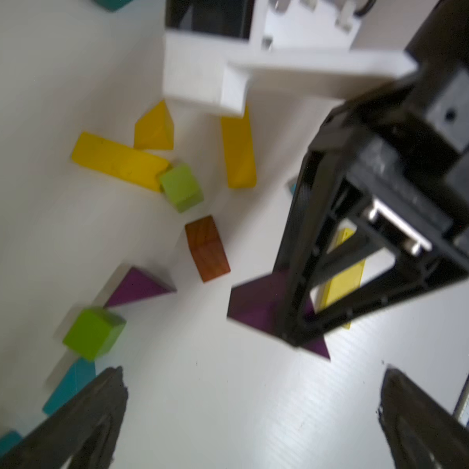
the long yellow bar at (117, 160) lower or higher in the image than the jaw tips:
higher
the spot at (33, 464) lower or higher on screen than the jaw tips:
lower
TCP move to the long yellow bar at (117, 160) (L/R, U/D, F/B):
left by 13.2 centimetres; up by 3.2 centimetres; forward by 19.7 centimetres
